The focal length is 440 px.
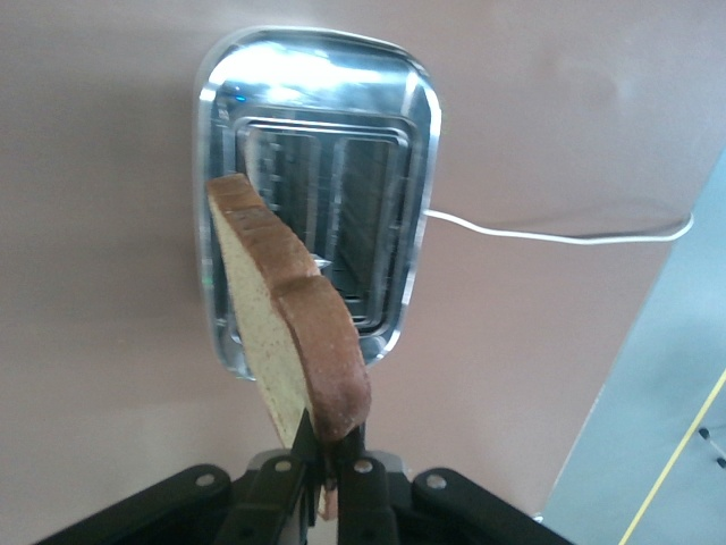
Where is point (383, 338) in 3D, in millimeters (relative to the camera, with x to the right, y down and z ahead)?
(15, 53, 361)

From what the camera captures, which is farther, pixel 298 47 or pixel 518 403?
pixel 518 403

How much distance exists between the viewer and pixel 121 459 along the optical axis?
1.814ft

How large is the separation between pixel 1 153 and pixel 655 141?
733 millimetres

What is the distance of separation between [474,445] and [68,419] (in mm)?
605

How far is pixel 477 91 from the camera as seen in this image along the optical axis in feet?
1.568

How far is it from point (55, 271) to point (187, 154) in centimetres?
17.7

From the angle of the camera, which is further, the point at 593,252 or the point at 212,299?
the point at 593,252

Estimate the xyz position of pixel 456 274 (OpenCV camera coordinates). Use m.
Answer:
(0.120, 0.000, 0.581)

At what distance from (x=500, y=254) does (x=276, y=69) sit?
42.3cm

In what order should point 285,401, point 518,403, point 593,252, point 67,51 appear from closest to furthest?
point 285,401
point 67,51
point 593,252
point 518,403

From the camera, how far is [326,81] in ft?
0.839

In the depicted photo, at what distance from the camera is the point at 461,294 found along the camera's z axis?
0.600m

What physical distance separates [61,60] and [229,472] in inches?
20.82

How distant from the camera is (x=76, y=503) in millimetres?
563

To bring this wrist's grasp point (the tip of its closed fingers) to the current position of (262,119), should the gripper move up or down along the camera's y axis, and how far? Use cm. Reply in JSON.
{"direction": "up", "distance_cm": 15.0}

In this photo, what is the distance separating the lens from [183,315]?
1.614 ft

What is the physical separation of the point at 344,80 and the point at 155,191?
0.842 feet

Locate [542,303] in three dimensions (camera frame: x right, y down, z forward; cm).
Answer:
(26.4, 4.4, 65.3)

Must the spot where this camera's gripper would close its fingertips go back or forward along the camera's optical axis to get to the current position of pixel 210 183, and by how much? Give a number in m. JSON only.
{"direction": "forward", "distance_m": 0.029}

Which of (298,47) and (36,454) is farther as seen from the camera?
(36,454)

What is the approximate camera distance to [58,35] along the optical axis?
1.157ft

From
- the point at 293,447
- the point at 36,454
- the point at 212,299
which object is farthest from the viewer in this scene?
the point at 36,454

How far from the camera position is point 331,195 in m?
0.294

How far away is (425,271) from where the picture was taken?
566mm

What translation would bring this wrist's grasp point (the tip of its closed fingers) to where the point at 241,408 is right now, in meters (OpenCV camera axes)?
(-0.153, 0.115, 0.409)

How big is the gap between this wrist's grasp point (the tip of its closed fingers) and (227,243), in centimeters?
8.6
